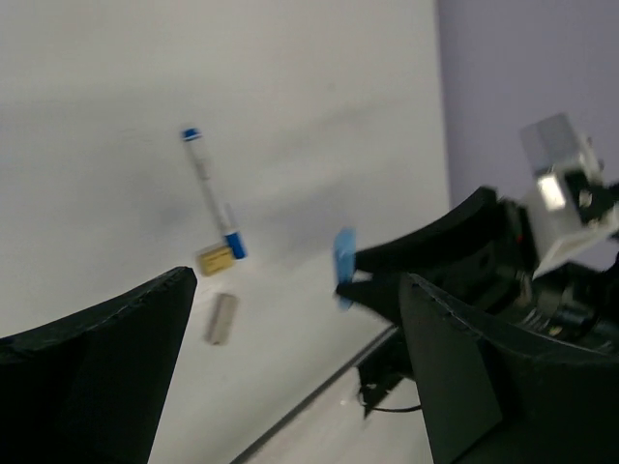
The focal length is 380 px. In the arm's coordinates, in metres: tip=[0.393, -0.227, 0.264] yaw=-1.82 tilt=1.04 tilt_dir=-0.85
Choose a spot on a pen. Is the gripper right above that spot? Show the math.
Pen: pixel (213, 191)
Spot straight below the gripper: (105, 234)
Error right in the picture ≈ 0.105 m
Error up in the picture ≈ 0.038 m
Picture right, in the arm's axes = (cos(yaw), sin(yaw)) = (cos(-1.82), sin(-1.82)) = (-0.247, -0.969)
Picture up, in the arm's axes = (-sin(yaw), cos(yaw)) = (0.969, -0.247)
Move = error right × picture right + error up × picture up = 0.105 × (-0.247, -0.969) + 0.038 × (0.969, -0.247) = (0.011, -0.111) m
Target = tip + move = (0.393, -0.227) + (0.011, -0.111) = (0.404, -0.338) m
Distance to move = √(0.011² + (-0.111)²) = 0.112 m
Lined up (within 0.02 m)? 0.112 ≥ 0.02, so no
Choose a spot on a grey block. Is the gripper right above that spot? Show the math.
Grey block: pixel (221, 318)
Spot straight below the gripper: (105, 234)
Error right in the picture ≈ 0.109 m
Error up in the picture ≈ -0.098 m
Picture right, in the arm's axes = (cos(yaw), sin(yaw)) = (cos(-1.82), sin(-1.82)) = (-0.247, -0.969)
Picture up, in the arm's axes = (-sin(yaw), cos(yaw)) = (0.969, -0.247)
Move = error right × picture right + error up × picture up = 0.109 × (-0.247, -0.969) + (-0.098) × (0.969, -0.247) = (-0.122, -0.081) m
Target = tip + move = (0.393, -0.227) + (-0.122, -0.081) = (0.271, -0.308) m
Distance to move = √((-0.122)² + (-0.081)²) = 0.146 m
Lined up (within 0.02 m)? 0.146 ≥ 0.02, so no
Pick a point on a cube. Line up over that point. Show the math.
Cube: pixel (215, 258)
Spot straight below the gripper: (105, 234)
Error right in the picture ≈ 0.102 m
Error up in the picture ≈ -0.031 m
Picture right, in the arm's axes = (cos(yaw), sin(yaw)) = (cos(-1.82), sin(-1.82)) = (-0.247, -0.969)
Picture up, in the arm's axes = (-sin(yaw), cos(yaw)) = (0.969, -0.247)
Move = error right × picture right + error up × picture up = 0.102 × (-0.247, -0.969) + (-0.031) × (0.969, -0.247) = (-0.055, -0.091) m
Target = tip + move = (0.393, -0.227) + (-0.055, -0.091) = (0.338, -0.318) m
Distance to move = √((-0.055)² + (-0.091)²) = 0.106 m
Already lined up (within 0.02 m)? 0.106 ≥ 0.02, so no
